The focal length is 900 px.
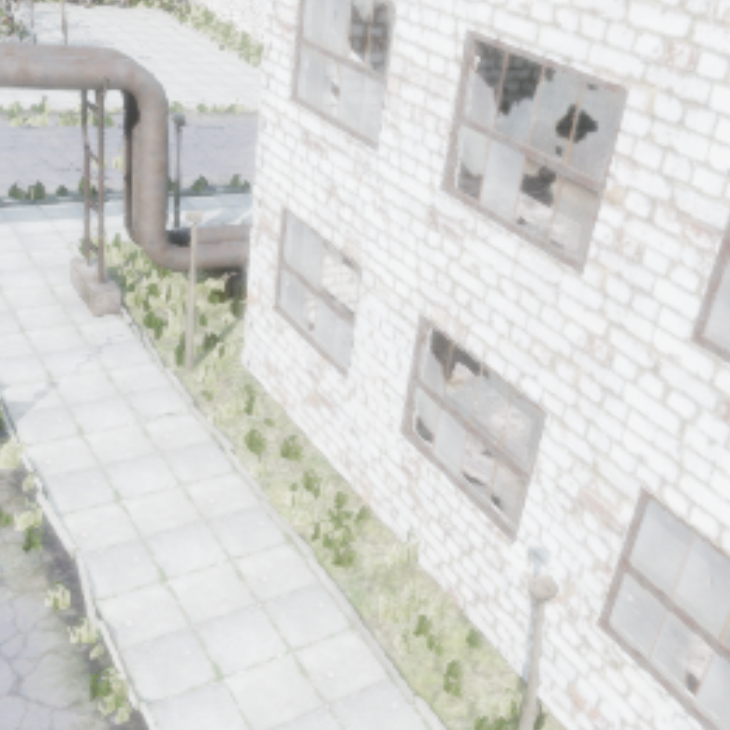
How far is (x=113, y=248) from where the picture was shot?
22.5m

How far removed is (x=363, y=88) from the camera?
17.0 m

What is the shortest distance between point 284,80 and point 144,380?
646 centimetres

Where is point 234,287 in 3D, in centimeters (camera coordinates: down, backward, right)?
(-184, -2147, -298)

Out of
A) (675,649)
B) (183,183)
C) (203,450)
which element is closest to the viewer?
(675,649)

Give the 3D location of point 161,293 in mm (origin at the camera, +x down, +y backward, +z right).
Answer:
(-1685, -21375, -4635)

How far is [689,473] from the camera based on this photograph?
921cm

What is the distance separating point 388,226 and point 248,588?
5.70m

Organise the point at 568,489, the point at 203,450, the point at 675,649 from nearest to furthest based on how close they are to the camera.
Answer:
1. the point at 568,489
2. the point at 675,649
3. the point at 203,450

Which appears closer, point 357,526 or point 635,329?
point 635,329

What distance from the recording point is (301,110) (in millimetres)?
15096

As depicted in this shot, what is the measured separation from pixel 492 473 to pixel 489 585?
235 centimetres

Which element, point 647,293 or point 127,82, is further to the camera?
point 127,82

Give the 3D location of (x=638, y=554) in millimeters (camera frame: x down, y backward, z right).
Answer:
(3075, -14322, 4490)

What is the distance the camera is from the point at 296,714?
11.5 m

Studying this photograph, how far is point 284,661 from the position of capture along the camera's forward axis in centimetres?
1226

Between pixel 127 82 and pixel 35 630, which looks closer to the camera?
pixel 35 630

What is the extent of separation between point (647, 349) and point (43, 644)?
336 inches

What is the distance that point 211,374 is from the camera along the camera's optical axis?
711 inches

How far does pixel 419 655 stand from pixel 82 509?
18.9 ft

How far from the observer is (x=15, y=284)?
2086 cm

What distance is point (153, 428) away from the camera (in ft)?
54.5

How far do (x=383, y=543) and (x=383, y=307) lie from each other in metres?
3.81
